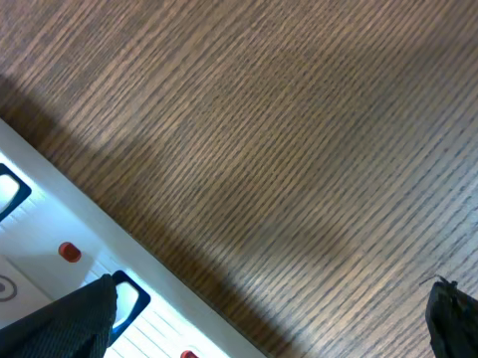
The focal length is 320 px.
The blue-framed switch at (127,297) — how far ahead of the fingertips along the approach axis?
0.9 centimetres
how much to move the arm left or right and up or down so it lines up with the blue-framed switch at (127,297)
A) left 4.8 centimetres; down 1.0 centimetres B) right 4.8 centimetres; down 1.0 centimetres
A
